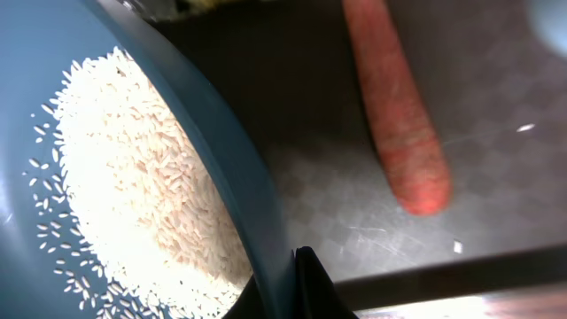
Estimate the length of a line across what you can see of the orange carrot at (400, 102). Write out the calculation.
Actual size ~ 2.6 cm
Endpoints: (366, 115), (420, 96)
Apparent size = sqrt((420 - 366)**2 + (115 - 96)**2) = 57 px
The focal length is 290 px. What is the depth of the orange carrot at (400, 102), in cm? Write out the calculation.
Depth = focal length * actual size / apparent size = 290 * 2.6 / 57 = 13.2 cm
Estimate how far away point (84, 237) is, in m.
0.141
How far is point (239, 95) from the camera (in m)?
0.176
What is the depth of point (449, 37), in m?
0.144
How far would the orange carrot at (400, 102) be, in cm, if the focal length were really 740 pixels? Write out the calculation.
Depth = focal length * actual size / apparent size = 740 * 2.6 / 57 = 33.8 cm
